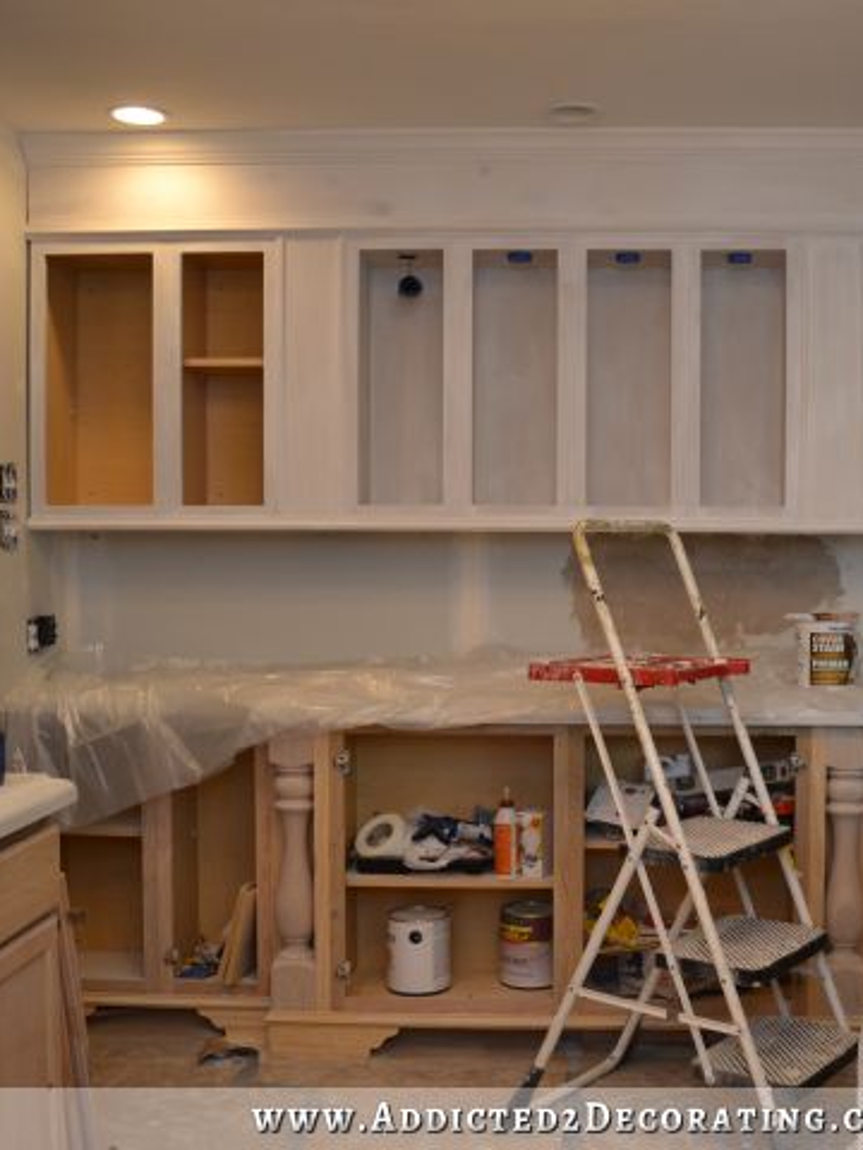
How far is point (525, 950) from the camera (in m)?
3.285
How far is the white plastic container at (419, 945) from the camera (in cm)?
325.8
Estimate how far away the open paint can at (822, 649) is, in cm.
337.5
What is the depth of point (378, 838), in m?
3.334
